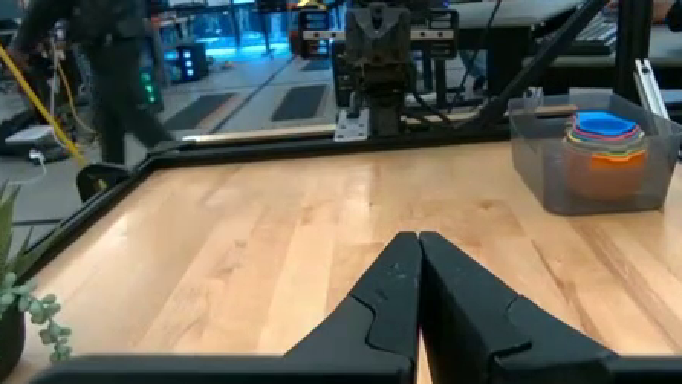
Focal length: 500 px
[request] How far into the scene is point column 358, row 123, counting from the camera?
A. 184 millimeters B. 496 millimeters C. 302 millimeters D. 813 millimeters
[reply] D.
[request] Would point column 194, row 37 be more than 7300 millimeters from the camera in this shot?
A. No B. Yes
[reply] A.
[request] Is point column 43, row 173 farther from the camera than point column 344, row 138?
A. No B. Yes
[reply] B.
[request] Could you tell me how far apart point column 344, row 138 and point column 358, row 123 really are?
A. 59 millimeters B. 38 millimeters
[reply] A.
[request] Need depth of point column 0, row 138 from the camera.
A. 5913 millimeters B. 12071 millimeters C. 8448 millimeters D. 4138 millimeters
[reply] D.
[request] how far between point column 43, row 173 and point column 563, row 179
A. 6569 millimeters B. 2384 millimeters C. 3957 millimeters
[reply] C.
[request] Less than 230 millimeters from the camera: is that where point column 522, row 239 is?
A. Yes B. No
[reply] B.
